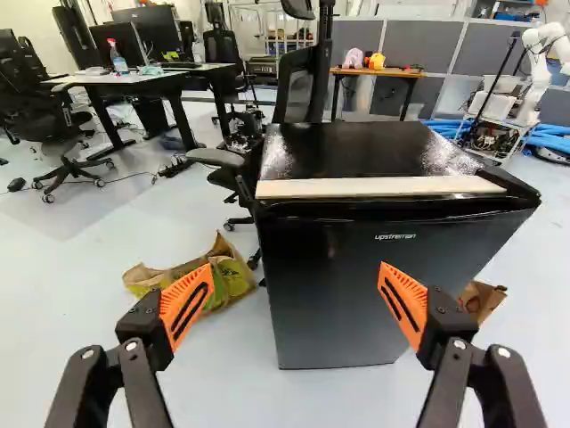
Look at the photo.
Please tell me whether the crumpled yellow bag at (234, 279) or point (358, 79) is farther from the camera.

point (358, 79)

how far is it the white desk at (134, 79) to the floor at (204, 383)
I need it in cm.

176.6

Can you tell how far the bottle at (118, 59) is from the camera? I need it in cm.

152.7

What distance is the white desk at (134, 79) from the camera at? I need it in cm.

133.3

